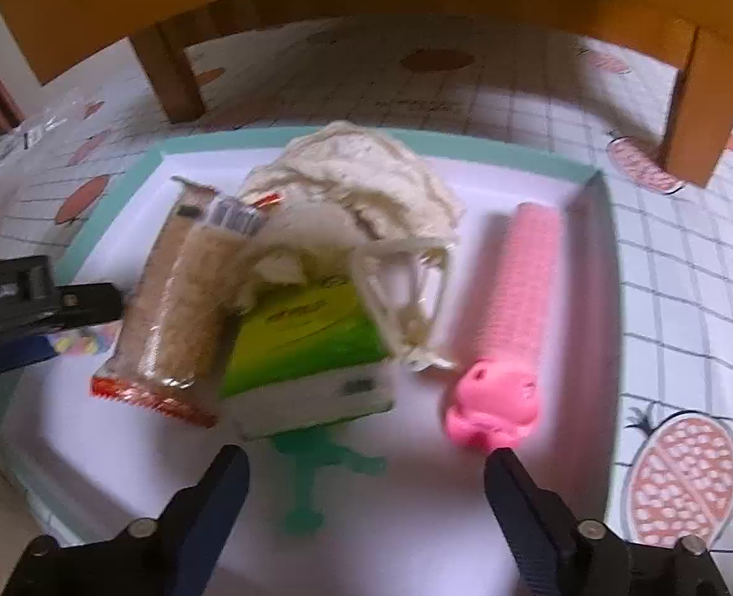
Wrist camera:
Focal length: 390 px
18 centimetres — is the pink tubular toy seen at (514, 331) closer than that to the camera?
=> Yes
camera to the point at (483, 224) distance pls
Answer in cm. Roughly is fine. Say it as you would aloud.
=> Nineteen centimetres
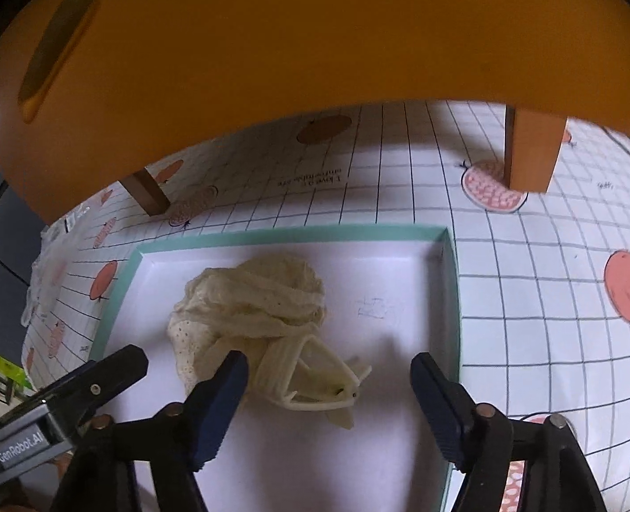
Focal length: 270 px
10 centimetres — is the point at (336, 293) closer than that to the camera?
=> No
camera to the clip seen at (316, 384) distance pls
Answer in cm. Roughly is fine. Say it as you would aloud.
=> Thirteen centimetres
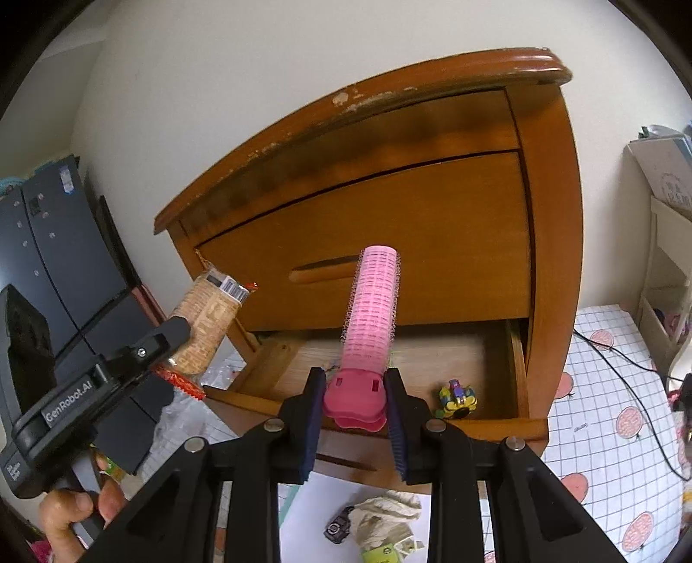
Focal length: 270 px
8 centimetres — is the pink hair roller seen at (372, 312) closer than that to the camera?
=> No
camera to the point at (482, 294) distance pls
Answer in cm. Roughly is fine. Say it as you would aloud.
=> Twenty-two centimetres
